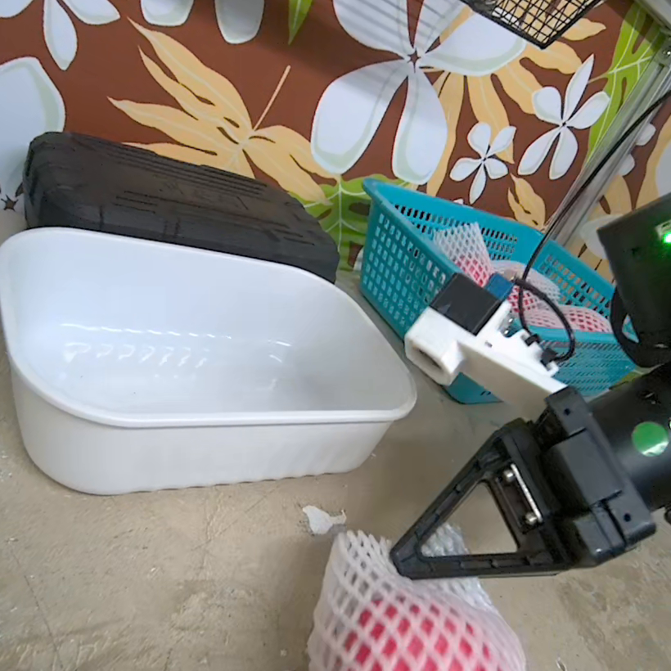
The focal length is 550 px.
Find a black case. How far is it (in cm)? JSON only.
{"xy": [110, 187], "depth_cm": 39.4}
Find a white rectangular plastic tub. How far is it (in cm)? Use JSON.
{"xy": [202, 367], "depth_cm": 39.8}
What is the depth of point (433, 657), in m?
0.196
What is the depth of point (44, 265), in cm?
32.8
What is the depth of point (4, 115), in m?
0.442
